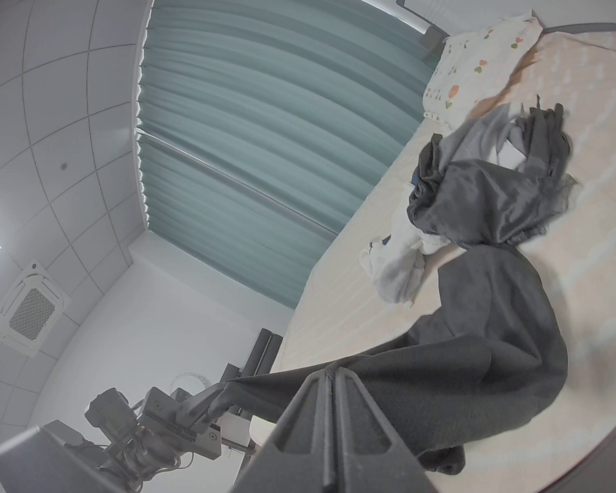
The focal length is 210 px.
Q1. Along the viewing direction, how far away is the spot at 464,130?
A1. 30 centimeters

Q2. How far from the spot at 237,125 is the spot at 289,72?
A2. 63 centimeters

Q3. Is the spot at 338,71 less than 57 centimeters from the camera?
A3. nope

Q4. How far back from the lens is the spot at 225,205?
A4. 226 centimeters

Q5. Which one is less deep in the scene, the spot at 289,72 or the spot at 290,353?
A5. the spot at 290,353

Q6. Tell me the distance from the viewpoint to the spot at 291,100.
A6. 141 centimeters

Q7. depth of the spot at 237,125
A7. 165 centimeters

